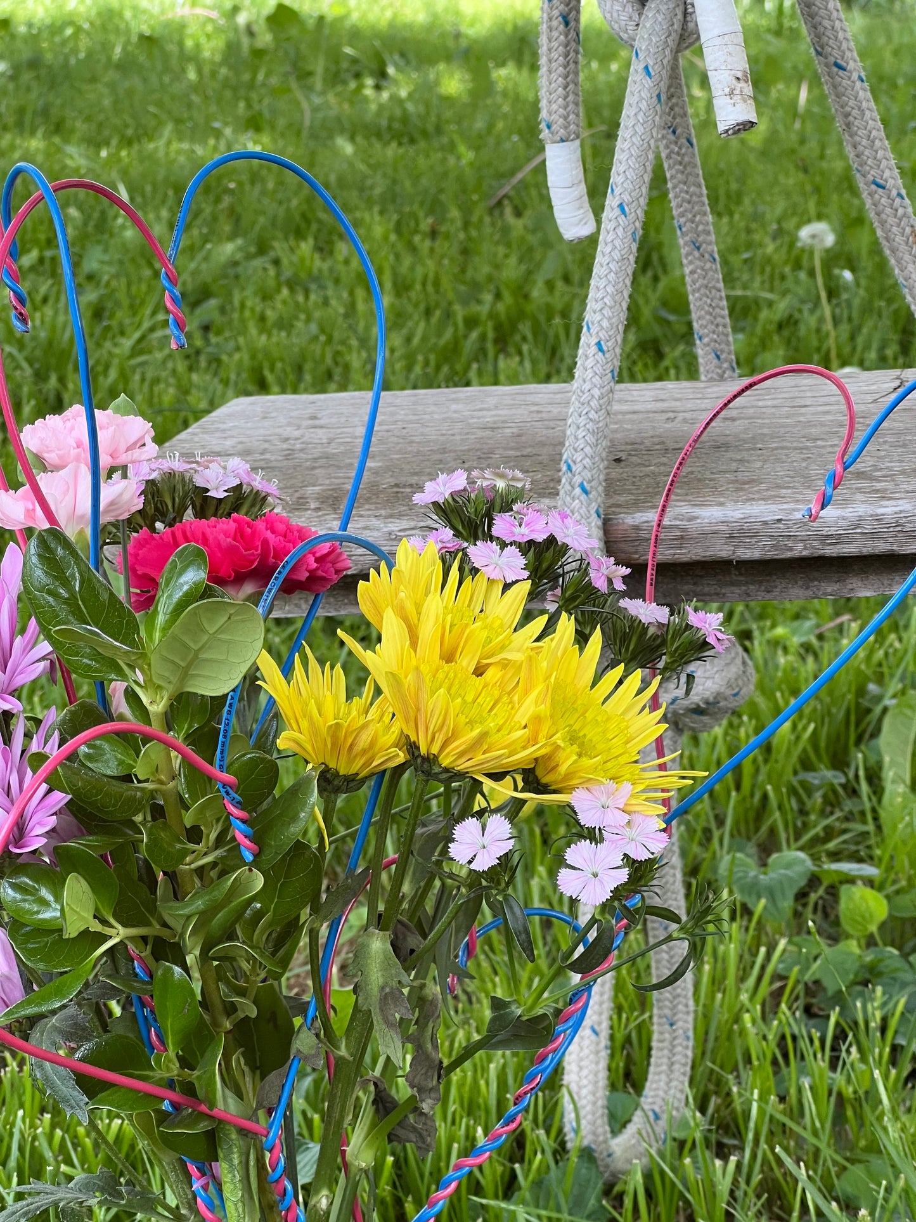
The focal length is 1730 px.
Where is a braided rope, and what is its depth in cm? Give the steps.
Location: (696, 234)
Edges: (674, 59), (721, 379)
Apparent size = √((721 - 674)² + (379 - 59)²) = 323 px
True size ≈ 14.0 cm
Depth = focal length · true size / apparent size = 1730 · 14.0 / 323 = 75.0 cm
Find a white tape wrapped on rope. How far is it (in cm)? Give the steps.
Location: (569, 191)
Edges: (561, 142), (578, 241)
Apparent size = √((578 - 561)² + (241 - 142)²) = 100 px
True size ≈ 3.7 cm
Depth = focal length · true size / apparent size = 1730 · 3.7 / 100 = 64.0 cm
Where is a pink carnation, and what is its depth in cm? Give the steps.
Location: (236, 555)
Edges: (118, 560), (346, 557)
Apparent size = √((346 - 118)² + (560 - 557)²) = 228 px
True size ≈ 6.0 cm
Depth = focal length · true size / apparent size = 1730 · 6.0 / 228 = 45.5 cm
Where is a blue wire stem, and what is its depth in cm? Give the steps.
Location: (379, 340)
Edges: (257, 731), (276, 154)
Apparent size = √((276 - 257)² + (731 - 154)²) = 577 px
True size ≈ 17.0 cm
Depth = focal length · true size / apparent size = 1730 · 17.0 / 577 = 51.0 cm
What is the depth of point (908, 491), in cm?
63.1
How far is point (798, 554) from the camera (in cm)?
62.3
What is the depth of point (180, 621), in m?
0.403
